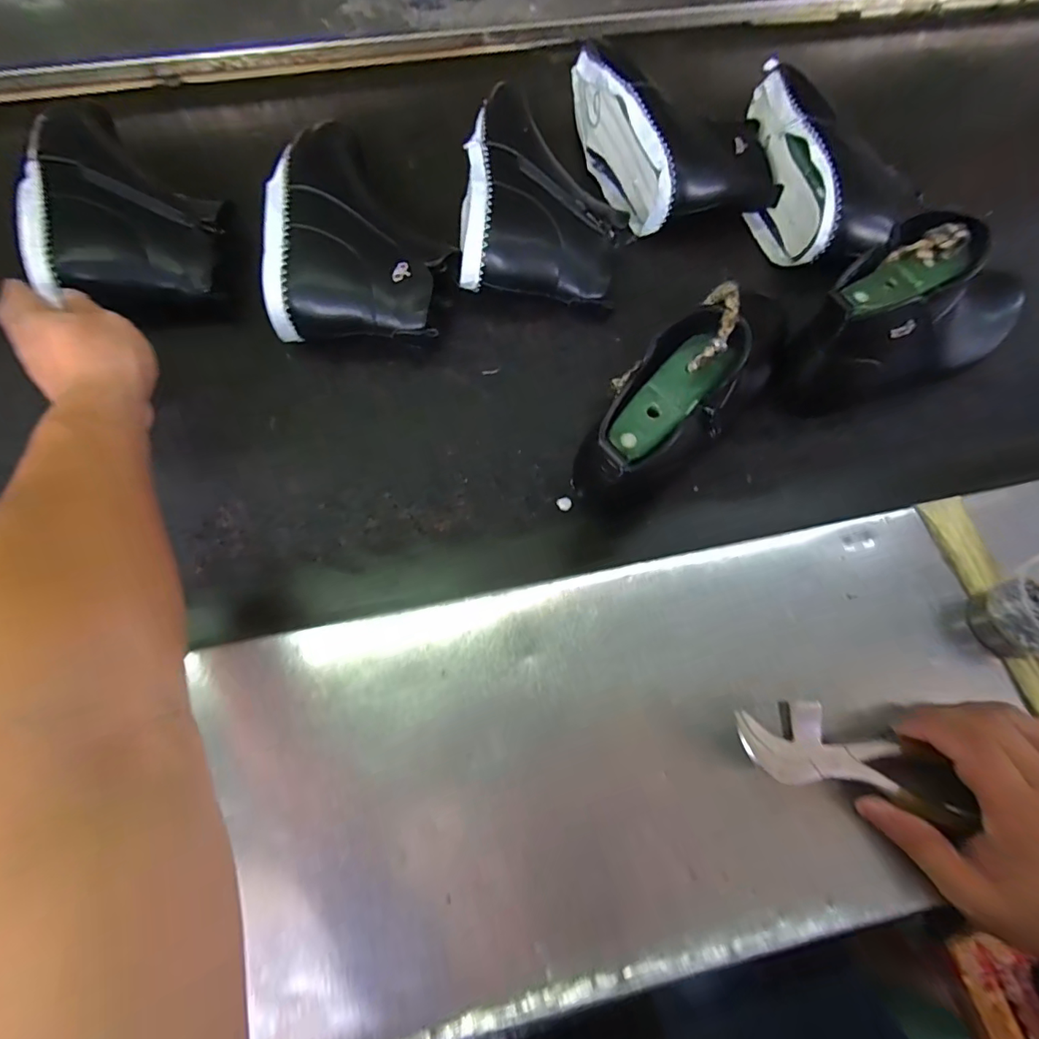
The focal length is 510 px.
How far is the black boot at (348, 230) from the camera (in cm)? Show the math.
Edge pixels: (336, 121), (336, 338)
Real span ~ 20.5 cm
Span in pixels = 338 - 121 = 217 px
Depth = focal length * real span / span in pixels = 510 * 20.5 / 217 = 48.2 cm
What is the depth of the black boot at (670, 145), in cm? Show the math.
Edge pixels: (595, 41), (641, 238)
Real span ~ 20.9 cm
Span in pixels = sqrt((641 - 595)**2 + (238 - 41)**2) = 202 px
Depth = focal length * real span / span in pixels = 510 * 20.9 / 202 = 52.8 cm
